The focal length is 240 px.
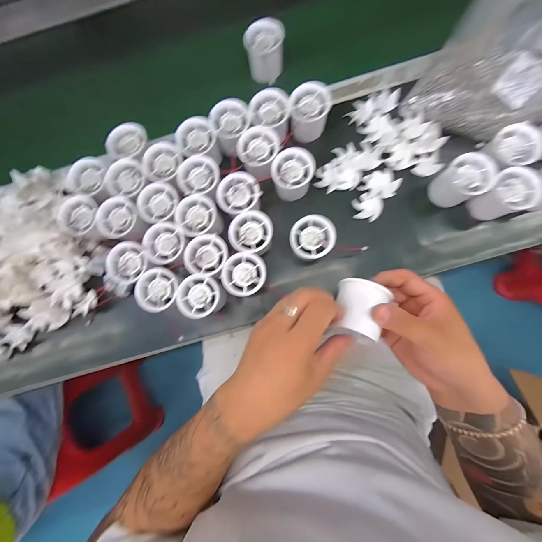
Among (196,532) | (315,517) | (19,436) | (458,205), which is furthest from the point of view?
(19,436)

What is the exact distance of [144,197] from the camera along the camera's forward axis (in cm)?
33.1

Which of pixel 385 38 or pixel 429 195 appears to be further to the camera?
pixel 385 38

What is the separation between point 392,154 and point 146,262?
0.39m

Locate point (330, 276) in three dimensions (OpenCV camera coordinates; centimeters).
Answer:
(9.1, 0.9, 35.7)

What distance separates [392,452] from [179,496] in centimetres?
23.7

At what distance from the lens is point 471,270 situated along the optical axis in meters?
1.48

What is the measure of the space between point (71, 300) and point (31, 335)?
0.295 ft

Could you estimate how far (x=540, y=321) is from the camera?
1.24 metres

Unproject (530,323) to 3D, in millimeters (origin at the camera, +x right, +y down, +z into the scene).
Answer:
(1407, 284, 1277)

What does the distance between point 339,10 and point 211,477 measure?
0.93m

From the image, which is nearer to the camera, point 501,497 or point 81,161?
point 501,497

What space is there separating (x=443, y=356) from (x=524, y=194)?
0.26 metres

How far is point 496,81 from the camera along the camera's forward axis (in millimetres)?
308

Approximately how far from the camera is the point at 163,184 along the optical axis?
33.1 cm

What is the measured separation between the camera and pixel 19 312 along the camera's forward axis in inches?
13.62

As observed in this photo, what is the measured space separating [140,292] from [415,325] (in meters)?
0.33

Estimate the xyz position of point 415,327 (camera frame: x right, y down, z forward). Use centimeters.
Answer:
(13.2, 5.1, 21.4)

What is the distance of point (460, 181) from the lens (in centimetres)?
31.7

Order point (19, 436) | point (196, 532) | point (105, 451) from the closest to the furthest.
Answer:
point (196, 532), point (19, 436), point (105, 451)

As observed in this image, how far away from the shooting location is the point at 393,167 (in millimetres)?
354

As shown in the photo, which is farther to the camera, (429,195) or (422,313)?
(429,195)

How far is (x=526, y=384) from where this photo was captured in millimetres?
1171
